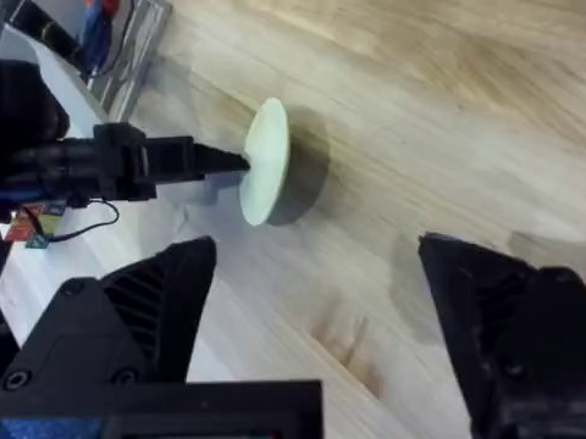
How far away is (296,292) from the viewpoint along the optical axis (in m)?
0.40

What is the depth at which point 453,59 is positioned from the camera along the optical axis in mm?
330

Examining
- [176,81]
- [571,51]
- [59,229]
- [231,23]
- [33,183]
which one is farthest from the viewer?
[59,229]

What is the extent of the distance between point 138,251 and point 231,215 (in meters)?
0.16

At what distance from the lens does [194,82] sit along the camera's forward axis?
0.51 metres

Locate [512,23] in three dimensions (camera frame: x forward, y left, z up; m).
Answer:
(0.306, -0.155, 0.139)

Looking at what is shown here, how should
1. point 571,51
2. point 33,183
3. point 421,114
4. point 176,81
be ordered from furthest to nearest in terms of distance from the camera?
1. point 176,81
2. point 33,183
3. point 421,114
4. point 571,51

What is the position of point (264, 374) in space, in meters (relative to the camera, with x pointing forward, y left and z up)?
(0.412, 0.026, -0.142)

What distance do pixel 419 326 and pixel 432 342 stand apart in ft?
0.05

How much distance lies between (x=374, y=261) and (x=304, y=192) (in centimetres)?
9.3

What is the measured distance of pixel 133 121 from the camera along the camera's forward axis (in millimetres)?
577

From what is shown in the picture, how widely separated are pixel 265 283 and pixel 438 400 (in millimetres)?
181

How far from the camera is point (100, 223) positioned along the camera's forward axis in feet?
1.88

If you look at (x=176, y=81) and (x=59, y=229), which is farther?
(x=59, y=229)

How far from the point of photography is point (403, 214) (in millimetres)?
343

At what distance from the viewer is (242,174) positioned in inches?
17.60

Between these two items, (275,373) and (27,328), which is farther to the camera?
(27,328)

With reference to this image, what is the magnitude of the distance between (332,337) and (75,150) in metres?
0.28

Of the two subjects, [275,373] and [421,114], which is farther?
[275,373]

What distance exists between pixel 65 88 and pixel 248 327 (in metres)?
0.27

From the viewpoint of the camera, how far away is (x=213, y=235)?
470mm

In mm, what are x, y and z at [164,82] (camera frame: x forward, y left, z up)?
(547, 155, 167)

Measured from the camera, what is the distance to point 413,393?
0.33 metres
